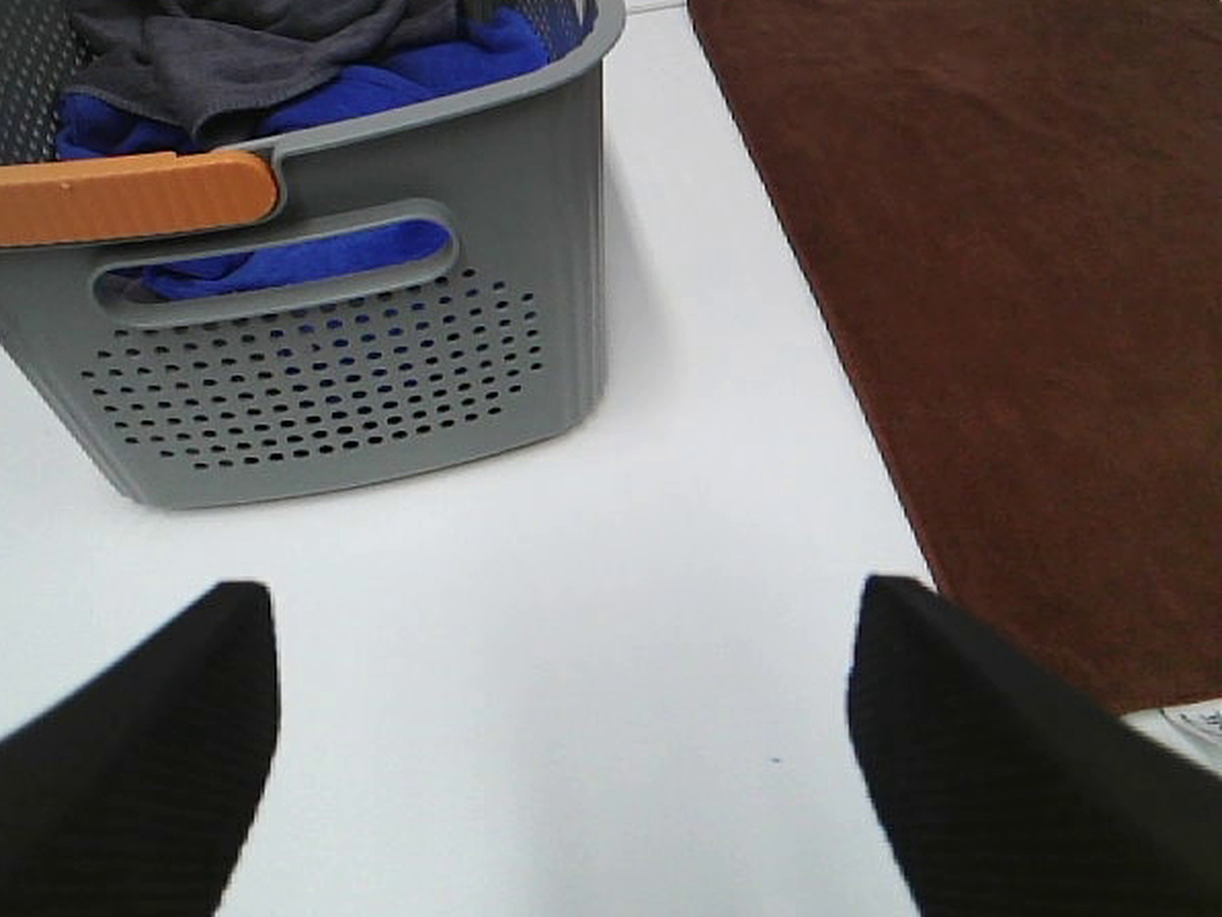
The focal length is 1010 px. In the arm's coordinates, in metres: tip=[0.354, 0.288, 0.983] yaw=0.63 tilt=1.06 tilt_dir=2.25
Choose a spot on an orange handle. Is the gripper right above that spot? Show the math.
Orange handle: pixel (93, 202)
Going straight down, the gripper lands: below the image
Error right in the image ≈ -0.146 m
Error up in the image ≈ 0.187 m
Image right, in the arm's axes = (cos(yaw), sin(yaw)) = (cos(0.63), sin(0.63)) = (0.808, 0.589)
Image up, in the arm's axes = (-sin(yaw), cos(yaw)) = (-0.589, 0.808)
Move = error right * image right + error up * image up = -0.146 * (0.808, 0.589) + 0.187 * (-0.589, 0.808) = (-0.228, 0.065) m
Target = tip + move = (0.354, 0.288) + (-0.228, 0.065) = (0.126, 0.353) m
Distance to move = sqrt((-0.228)^2 + 0.065^2) = 0.237 m
Lined up (within 0.02 m)? 0.237 >= 0.02, so no
